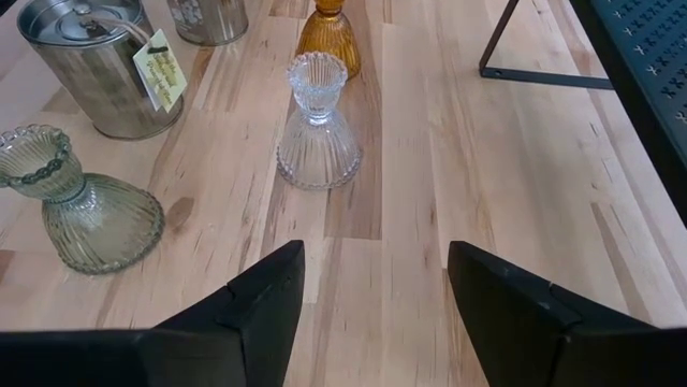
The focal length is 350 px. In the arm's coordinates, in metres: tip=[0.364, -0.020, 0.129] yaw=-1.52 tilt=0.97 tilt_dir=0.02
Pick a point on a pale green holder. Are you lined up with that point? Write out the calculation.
Pale green holder: pixel (91, 204)
Where the gripper would land, going straight down: (352, 348)
Gap right in the image ≈ -0.164 m
Gap up in the image ≈ 0.068 m
Image right, in the arm's axes = (cos(yaw), sin(yaw)) = (cos(-1.52), sin(-1.52)) = (0.051, -0.999)
Image up, in the arm's axes = (-sin(yaw), cos(yaw)) = (0.999, 0.051)
Move = gap right × image right + gap up × image up = -0.164 × (0.051, -0.999) + 0.068 × (0.999, 0.051) = (0.060, 0.167) m
New position = tip + move = (0.364, -0.020) + (0.060, 0.167) = (0.424, 0.147) m
Length of the move = √(0.060² + 0.167²) = 0.177 m
Lined up (within 0.02 m)? 0.177 ≥ 0.02, so no
